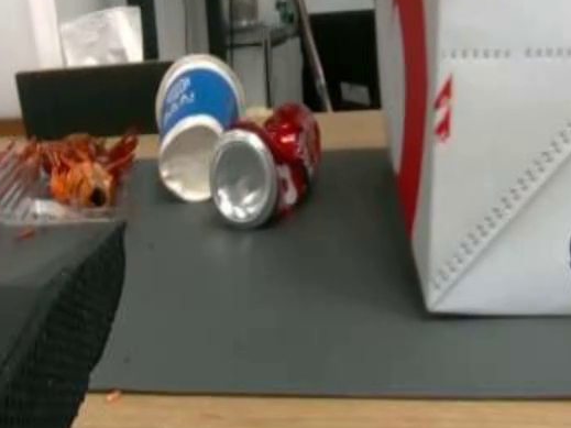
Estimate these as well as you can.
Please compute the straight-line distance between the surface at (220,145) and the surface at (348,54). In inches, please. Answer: Straight line: 93.3 in.
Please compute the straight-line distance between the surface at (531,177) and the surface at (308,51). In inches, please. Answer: Straight line: 96.1 in.
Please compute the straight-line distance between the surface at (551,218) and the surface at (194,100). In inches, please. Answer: Straight line: 13.1 in.
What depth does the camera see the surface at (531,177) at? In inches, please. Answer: That's 9.3 in.
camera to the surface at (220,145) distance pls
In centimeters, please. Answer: The depth is 39.8 cm.
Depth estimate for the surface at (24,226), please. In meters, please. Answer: 0.432 m or so.
